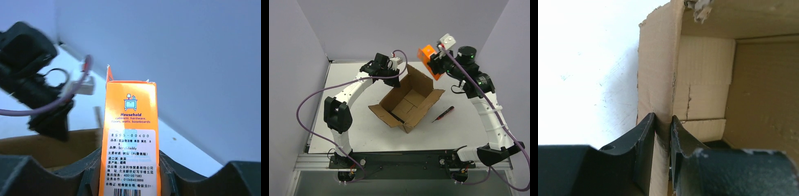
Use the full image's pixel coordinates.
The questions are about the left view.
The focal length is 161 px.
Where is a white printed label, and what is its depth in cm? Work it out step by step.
Location: (131, 161)
Opposite edges: (106, 162), (156, 162)
Size in the image = 156 - 106 = 50 px
Real size ~ 3.1 cm
Depth = focal length * real size / size in the image = 161 * 3.1 / 50 = 10.0 cm
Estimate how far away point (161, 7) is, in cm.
48.8
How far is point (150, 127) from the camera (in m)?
0.109
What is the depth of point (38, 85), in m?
0.279
